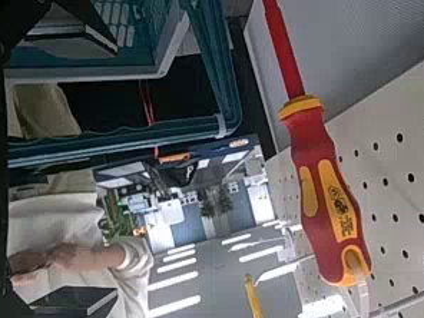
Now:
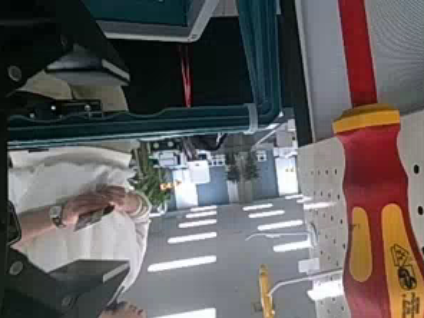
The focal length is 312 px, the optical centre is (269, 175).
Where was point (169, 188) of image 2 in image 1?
[143, 233]
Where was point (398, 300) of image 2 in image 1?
[337, 222]
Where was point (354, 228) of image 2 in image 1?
[303, 182]
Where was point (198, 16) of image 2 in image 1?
[165, 54]
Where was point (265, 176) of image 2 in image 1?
[240, 207]
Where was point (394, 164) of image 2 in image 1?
[322, 133]
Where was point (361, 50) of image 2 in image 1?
[289, 63]
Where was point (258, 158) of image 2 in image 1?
[230, 190]
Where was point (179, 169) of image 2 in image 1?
[151, 212]
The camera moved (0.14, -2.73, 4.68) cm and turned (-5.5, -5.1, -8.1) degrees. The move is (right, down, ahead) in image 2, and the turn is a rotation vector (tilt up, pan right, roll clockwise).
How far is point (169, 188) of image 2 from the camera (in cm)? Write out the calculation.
Match in image 1: (143, 233)
Lens distortion: small
Without the rotation = (143, 233) rotated by (5.5, 5.1, 8.1) degrees = (171, 186)
Shift in x = 171 − 169 = 2 px, too small to triangulate
Estimated depth ≈ 513.2 cm
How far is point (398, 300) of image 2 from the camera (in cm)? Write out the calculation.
Match in image 1: (337, 222)
Lens distortion: small
Without the rotation = (337, 222) rotated by (5.5, 5.1, 8.1) degrees = (360, 204)
Shift in y = 204 − 300 = -96 px
Pixels from centre = 204 − 175 = 29 px
Depth = (focal length × move down − pixels from centre × move ahead) / shift = (312 × (-2.73) − 29 × 4.68) / (-96) = (-851.76 − 135.72) / (-96) = -987.48 / (-96) = 10.3 cm
